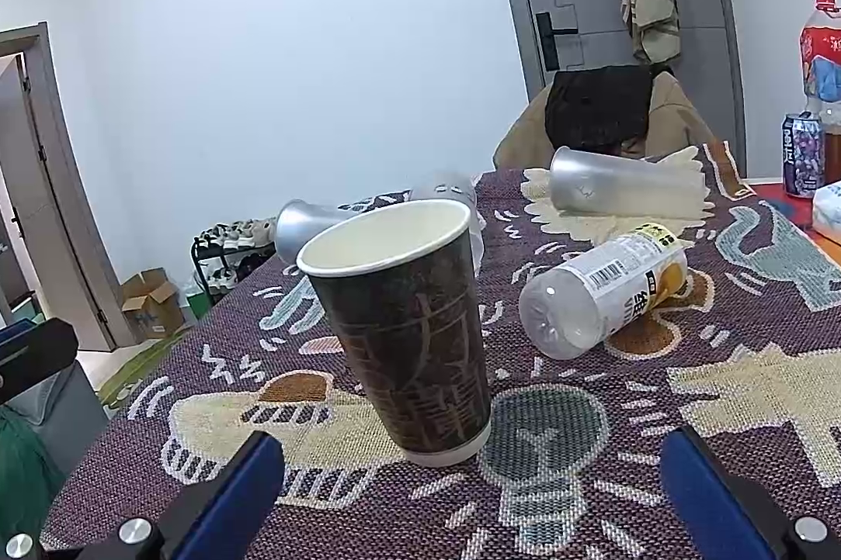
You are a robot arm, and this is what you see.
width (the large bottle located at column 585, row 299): 0.06 m
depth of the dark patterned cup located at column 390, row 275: 0.20 m
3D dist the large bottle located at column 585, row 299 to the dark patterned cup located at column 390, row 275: 0.16 m
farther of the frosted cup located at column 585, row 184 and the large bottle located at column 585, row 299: The frosted cup
